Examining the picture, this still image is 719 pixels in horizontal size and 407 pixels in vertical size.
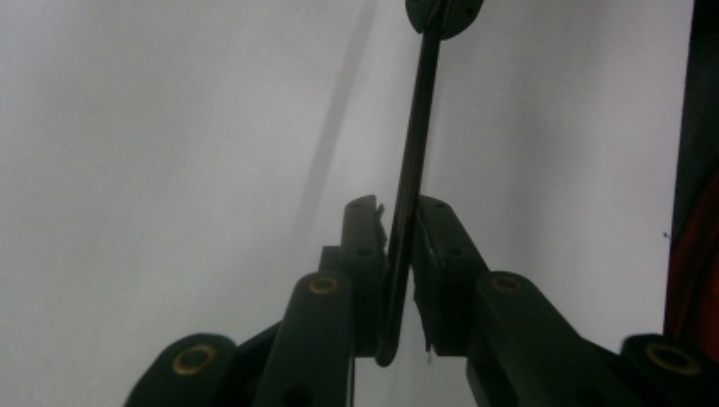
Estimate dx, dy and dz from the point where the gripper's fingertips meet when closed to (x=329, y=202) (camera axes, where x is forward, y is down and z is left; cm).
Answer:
(2.9, -0.8, 2.1)

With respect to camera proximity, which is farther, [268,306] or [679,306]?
[679,306]

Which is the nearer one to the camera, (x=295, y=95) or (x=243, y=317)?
(x=243, y=317)

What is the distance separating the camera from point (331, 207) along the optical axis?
0.466 feet

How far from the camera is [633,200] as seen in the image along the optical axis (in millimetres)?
156

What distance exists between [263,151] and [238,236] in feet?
0.113

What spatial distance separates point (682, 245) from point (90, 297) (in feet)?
0.941

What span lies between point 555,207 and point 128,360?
169mm

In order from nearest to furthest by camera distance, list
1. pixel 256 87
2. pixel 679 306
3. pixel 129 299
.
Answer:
pixel 129 299 → pixel 256 87 → pixel 679 306

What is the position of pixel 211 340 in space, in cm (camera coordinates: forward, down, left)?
(6.0, 2.2, 2.5)

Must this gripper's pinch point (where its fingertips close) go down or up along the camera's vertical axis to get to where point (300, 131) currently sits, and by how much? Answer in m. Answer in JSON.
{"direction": "up", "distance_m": 0.037}

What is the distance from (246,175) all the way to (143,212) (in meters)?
0.039

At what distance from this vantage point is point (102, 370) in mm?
121

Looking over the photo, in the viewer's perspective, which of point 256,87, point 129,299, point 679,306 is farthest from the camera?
point 679,306

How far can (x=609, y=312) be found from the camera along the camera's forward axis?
0.144 metres

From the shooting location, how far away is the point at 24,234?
12.8 centimetres

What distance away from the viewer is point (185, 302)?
12.9 centimetres

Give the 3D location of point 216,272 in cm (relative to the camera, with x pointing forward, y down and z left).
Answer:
(13.2, 2.5, 5.2)

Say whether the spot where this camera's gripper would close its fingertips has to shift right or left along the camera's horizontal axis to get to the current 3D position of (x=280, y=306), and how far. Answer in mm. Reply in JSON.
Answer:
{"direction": "left", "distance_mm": 38}

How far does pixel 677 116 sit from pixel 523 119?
2.98 inches

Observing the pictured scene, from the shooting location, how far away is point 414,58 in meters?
0.161

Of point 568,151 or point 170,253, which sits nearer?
point 170,253

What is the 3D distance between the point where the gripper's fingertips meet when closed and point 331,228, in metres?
0.034

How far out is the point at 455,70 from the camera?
0.530 feet

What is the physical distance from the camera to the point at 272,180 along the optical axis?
0.466 ft

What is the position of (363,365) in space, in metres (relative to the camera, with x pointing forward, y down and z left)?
(0.130, 0.057, -0.001)

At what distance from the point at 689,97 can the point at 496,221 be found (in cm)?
19.8
